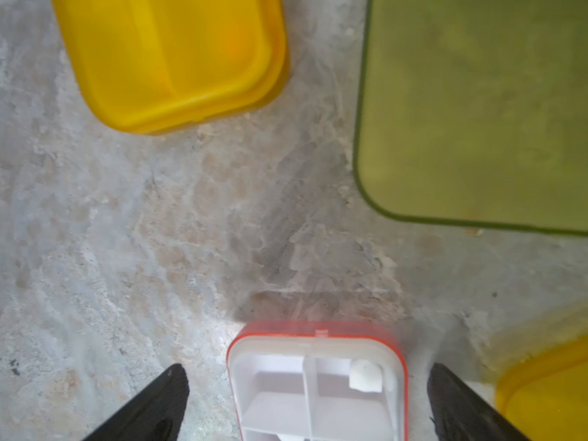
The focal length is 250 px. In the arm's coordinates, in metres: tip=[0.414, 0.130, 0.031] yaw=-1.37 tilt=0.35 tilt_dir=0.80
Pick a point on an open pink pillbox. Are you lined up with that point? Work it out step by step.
Open pink pillbox: at (316, 386)
Spot straight below the gripper: (307, 363)
Offset right in the picture: about 0.003 m
Offset up in the picture: about -0.012 m
Picture right, in the arm's axes = (cos(yaw), sin(yaw)) = (cos(-1.37), sin(-1.37)) = (0.199, -0.980)
Picture up, in the arm's axes = (-sin(yaw), cos(yaw)) = (0.980, 0.199)
Move = offset right * picture right + offset up * picture up = 0.003 * (0.199, -0.980) + (-0.012) * (0.980, 0.199) = (-0.011, -0.005) m
New position = tip + move = (0.414, 0.130) + (-0.011, -0.005) = (0.403, 0.125) m
Length of the move = sqrt((-0.011)^2 + (-0.005)^2) = 0.012 m
Lined up (within 0.02 m)? 0.012 < 0.02, so yes
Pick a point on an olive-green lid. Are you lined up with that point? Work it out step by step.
Olive-green lid: at (515, 114)
Spot straight below the gripper: (307, 363)
Offset right in the picture: about 0.062 m
Offset up in the picture: about 0.087 m
Picture right, in the arm's axes = (cos(yaw), sin(yaw)) = (cos(-1.37), sin(-1.37)) = (0.199, -0.980)
Picture up, in the arm's axes = (-sin(yaw), cos(yaw)) = (0.980, 0.199)
Move = offset right * picture right + offset up * picture up = 0.062 * (0.199, -0.980) + 0.087 * (0.980, 0.199) = (0.098, -0.043) m
New position = tip + move = (0.414, 0.130) + (0.098, -0.043) = (0.512, 0.087) m
Length of the move = sqrt(0.098^2 + (-0.043)^2) = 0.107 m
Lined up (within 0.02 m)? 0.107 >= 0.02, so no
